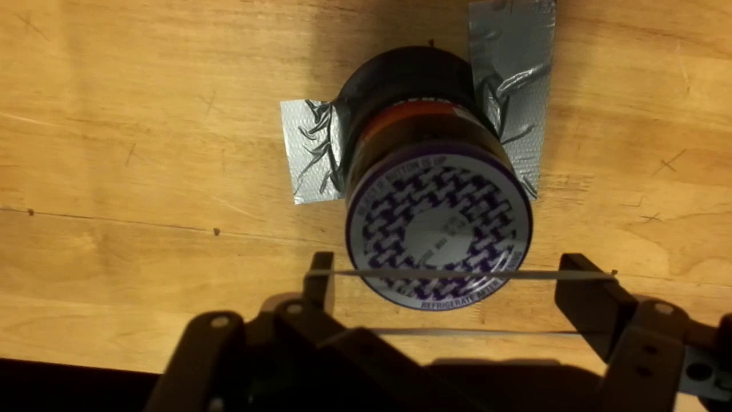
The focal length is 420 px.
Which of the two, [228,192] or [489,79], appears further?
[228,192]

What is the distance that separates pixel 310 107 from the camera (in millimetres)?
262

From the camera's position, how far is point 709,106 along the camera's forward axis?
25.1 cm

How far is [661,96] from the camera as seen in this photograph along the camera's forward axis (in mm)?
250

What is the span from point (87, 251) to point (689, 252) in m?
0.44

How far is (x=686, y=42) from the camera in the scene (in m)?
0.24

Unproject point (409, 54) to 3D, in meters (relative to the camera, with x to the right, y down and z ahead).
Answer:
(0.024, -0.087, 0.238)

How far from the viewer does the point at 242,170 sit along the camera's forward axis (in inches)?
11.14

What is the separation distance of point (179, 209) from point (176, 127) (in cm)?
6.0

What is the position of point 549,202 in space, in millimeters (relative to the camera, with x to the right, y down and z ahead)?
(123, -4, 284)

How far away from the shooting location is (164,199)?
11.60 inches

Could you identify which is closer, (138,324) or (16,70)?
(16,70)

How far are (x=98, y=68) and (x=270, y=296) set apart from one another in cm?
19.1

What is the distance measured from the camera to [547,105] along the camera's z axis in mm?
255

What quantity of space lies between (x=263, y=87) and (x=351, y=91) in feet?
0.18

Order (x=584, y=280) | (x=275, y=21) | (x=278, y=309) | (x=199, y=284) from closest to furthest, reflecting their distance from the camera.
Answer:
(x=278, y=309) < (x=584, y=280) < (x=275, y=21) < (x=199, y=284)

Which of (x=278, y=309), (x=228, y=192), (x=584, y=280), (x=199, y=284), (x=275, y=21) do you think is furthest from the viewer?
(x=199, y=284)

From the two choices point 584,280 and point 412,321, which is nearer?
point 584,280

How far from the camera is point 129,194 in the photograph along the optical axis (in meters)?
0.29

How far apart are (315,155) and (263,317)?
0.17 meters

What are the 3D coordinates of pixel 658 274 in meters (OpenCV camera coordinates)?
(0.211, 0.048, 0.304)

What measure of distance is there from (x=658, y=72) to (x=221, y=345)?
0.897 feet

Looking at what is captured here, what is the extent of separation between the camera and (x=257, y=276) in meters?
0.32
